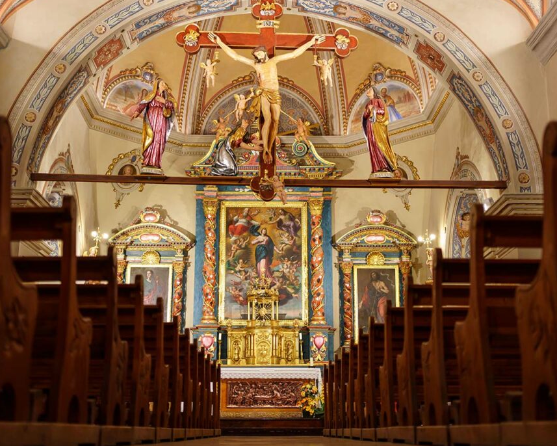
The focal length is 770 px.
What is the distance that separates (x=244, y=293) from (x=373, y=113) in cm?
554

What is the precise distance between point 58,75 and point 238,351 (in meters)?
7.04

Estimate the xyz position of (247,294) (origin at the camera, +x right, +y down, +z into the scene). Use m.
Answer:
(-0.64, 1.48, 16.08)

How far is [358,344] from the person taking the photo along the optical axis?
7285 mm

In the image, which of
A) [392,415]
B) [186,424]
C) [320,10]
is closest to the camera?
[392,415]

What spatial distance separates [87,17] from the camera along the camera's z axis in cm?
1121

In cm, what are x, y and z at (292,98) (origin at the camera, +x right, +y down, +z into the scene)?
(33, -298, 1846)

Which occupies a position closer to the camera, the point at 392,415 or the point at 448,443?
the point at 448,443

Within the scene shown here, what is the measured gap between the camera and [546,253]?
278 cm

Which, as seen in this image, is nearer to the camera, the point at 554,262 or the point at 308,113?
the point at 554,262

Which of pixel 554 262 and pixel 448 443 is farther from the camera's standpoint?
pixel 448 443

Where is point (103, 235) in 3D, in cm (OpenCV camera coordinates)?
(-374, 26, 1642)

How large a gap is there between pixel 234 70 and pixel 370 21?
6911mm

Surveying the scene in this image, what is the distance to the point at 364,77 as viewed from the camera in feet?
58.8

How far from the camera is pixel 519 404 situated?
3.21 metres

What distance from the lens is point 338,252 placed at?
1680 centimetres

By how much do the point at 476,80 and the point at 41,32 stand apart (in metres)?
6.34

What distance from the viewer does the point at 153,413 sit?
5.84 m

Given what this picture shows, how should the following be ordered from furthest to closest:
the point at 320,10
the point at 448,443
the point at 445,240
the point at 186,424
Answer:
the point at 445,240, the point at 320,10, the point at 186,424, the point at 448,443

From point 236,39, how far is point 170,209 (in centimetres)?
596

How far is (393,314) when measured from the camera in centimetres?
590

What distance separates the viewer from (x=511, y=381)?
459cm

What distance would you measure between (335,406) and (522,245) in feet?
22.3
